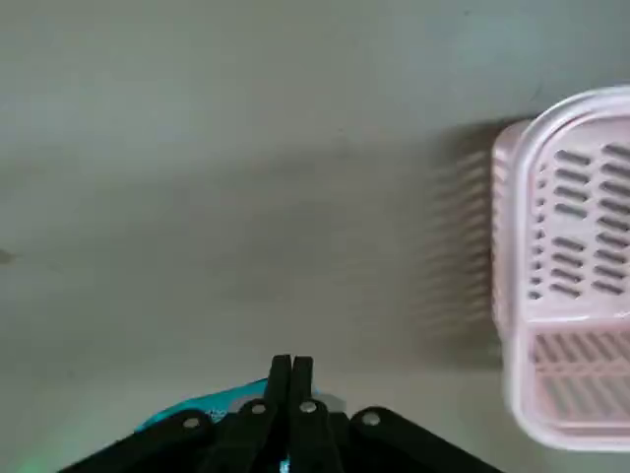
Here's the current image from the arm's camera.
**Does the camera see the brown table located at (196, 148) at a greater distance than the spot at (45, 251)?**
no

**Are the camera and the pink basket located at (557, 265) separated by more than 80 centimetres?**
no

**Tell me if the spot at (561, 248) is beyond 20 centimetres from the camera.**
yes

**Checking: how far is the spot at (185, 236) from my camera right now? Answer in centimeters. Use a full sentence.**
The distance between the lens and the spot at (185, 236) is 47.2 centimetres.

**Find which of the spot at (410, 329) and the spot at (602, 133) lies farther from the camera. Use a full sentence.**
Looking at the spot at (410, 329) and the spot at (602, 133), the one further back is the spot at (410, 329).

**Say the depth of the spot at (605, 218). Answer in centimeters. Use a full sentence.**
By my estimate, the spot at (605, 218) is 38.8 centimetres from the camera.

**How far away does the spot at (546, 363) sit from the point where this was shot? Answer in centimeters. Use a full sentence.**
Looking through the camera, the spot at (546, 363) is about 38.2 centimetres away.

